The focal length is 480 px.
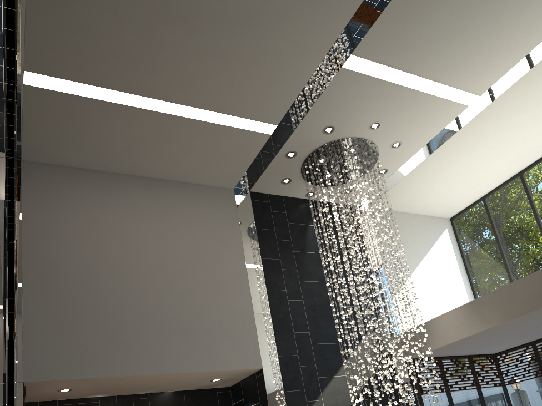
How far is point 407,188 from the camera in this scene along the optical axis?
9.41 metres

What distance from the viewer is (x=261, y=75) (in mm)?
6424

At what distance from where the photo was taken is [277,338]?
23.7 feet

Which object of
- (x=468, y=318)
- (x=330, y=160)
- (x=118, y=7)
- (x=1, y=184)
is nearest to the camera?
(x=118, y=7)

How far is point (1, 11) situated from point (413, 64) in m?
4.69

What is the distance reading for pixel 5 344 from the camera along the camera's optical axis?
5.50m

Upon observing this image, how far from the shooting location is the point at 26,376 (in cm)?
540

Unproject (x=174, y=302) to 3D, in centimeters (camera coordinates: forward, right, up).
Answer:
(678, -140, -142)

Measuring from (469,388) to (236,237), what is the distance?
5.23 meters

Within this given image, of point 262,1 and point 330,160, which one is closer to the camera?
point 262,1

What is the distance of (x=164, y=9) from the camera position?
215 inches

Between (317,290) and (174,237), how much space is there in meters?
2.57

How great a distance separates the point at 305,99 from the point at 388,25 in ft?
4.41

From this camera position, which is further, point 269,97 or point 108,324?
point 269,97

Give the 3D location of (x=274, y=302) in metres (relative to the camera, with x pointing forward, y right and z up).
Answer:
(7.56, 0.06, -1.58)

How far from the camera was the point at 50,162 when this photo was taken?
7077mm

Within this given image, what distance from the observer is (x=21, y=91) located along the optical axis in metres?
5.99

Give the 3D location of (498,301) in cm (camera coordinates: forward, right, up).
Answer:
(686, 332, -141)

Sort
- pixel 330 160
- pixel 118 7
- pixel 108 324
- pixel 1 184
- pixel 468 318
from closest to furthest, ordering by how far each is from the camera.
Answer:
pixel 118 7 < pixel 108 324 < pixel 1 184 < pixel 468 318 < pixel 330 160

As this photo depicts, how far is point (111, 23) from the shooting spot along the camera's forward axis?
5482 mm

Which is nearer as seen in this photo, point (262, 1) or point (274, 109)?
point (262, 1)

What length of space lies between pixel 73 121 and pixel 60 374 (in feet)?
10.6

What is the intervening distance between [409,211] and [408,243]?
2.52 ft
